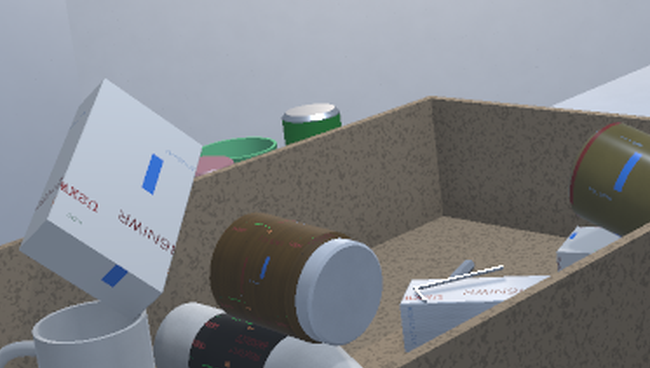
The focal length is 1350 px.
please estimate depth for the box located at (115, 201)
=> 931 millimetres
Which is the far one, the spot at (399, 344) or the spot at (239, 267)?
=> the spot at (399, 344)
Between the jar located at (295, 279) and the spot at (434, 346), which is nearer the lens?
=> the spot at (434, 346)
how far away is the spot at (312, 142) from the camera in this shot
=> 1171 millimetres
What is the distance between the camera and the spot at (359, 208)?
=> 1221 millimetres
